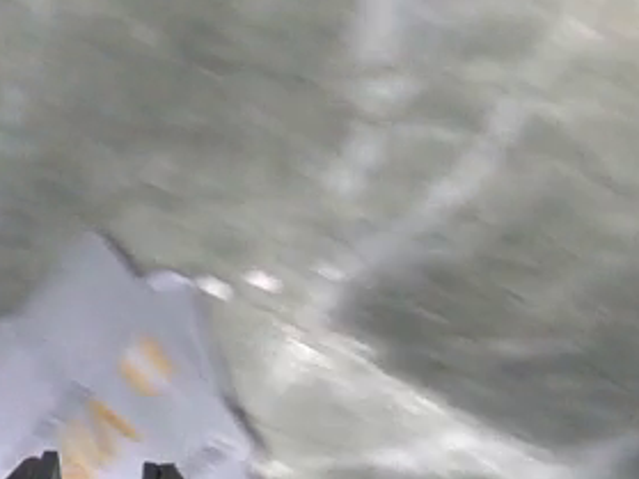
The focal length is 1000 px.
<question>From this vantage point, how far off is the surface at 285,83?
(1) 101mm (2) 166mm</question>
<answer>(2) 166mm</answer>
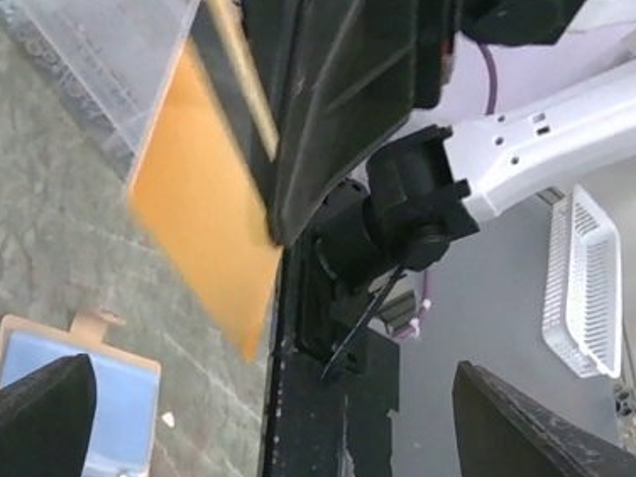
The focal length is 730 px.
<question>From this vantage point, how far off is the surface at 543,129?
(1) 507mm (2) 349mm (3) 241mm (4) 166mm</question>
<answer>(1) 507mm</answer>
